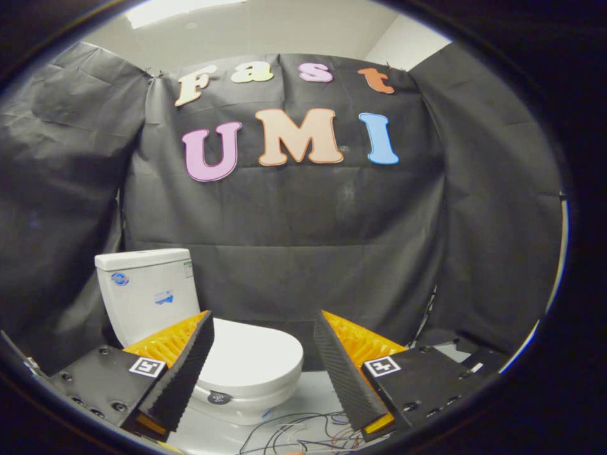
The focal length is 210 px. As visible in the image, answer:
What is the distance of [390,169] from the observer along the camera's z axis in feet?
2.598

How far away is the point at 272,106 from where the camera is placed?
760 mm

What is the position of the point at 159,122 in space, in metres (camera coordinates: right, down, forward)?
(-0.730, -0.665, 0.764)

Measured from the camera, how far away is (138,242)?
2.440ft

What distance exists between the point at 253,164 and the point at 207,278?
0.585 m

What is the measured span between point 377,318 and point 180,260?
84.8 centimetres

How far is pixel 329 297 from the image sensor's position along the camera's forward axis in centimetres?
81.5

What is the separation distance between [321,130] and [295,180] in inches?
10.71

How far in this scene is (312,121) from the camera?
2.505ft

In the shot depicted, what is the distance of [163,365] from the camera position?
0.169 ft

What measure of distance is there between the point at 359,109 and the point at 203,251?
1.012 metres

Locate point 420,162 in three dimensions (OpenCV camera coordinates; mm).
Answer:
(545, -338, 788)

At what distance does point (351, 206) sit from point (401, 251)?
30.8 centimetres

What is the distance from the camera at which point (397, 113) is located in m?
0.775

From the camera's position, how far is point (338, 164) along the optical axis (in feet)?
2.595

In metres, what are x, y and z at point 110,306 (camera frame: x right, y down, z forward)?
(-0.523, 0.254, 0.342)

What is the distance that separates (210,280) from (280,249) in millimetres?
344

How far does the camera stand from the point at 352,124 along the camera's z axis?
77.9cm
